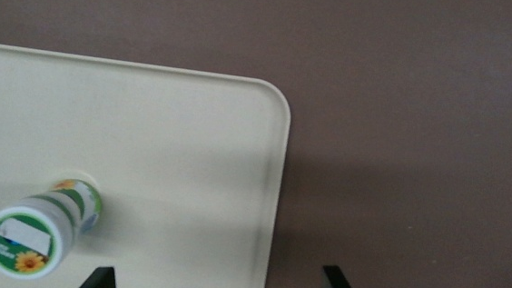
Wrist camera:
[request] Must the end effector translate rightward to align with the cream tray located at 175,158?
[reply] Nope
[request] Would you say the end effector should go up or down, in its camera view, to point directly at the cream tray located at 175,158? Tell me briefly.
[reply] Direction: up.
[request] Is 300mm more than the distance from the fingertips to the green gum located at 38,225?
[reply] Yep
[request] Depth of the cream tray located at 175,158 from the viewer in millimetres? Tell me briefly.
[reply] Approximately 322mm.
